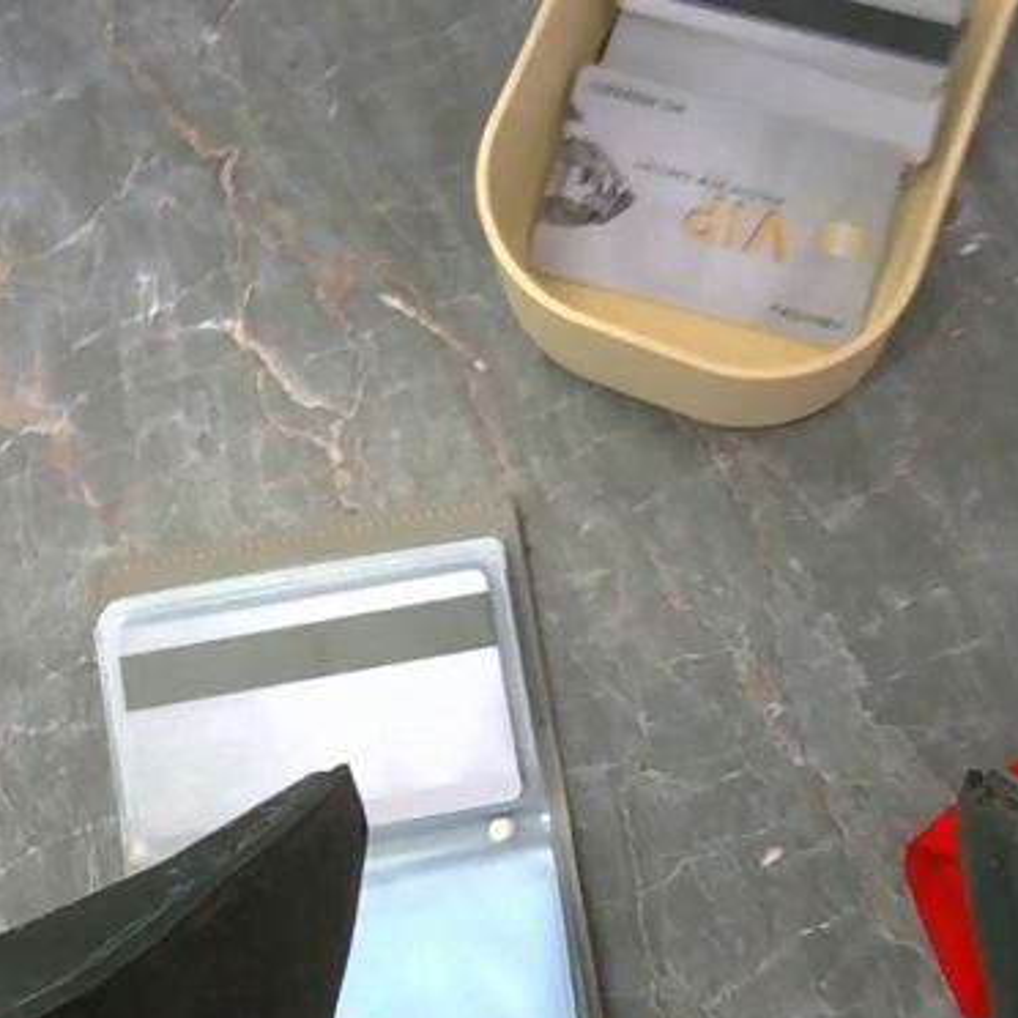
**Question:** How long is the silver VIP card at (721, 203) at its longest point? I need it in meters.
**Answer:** I'd put the silver VIP card at (721, 203) at 0.086 m.

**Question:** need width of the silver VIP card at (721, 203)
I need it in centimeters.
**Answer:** Roughly 5.3 cm.

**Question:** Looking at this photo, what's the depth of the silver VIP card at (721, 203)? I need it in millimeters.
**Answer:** Its depth is about 296 mm.

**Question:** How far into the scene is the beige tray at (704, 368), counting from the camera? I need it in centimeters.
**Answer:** About 25.6 cm from the camera.

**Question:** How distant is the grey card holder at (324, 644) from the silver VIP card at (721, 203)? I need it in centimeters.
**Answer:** Roughly 14.6 cm.

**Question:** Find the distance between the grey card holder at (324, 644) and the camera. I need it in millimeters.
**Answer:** That's 269 mm.

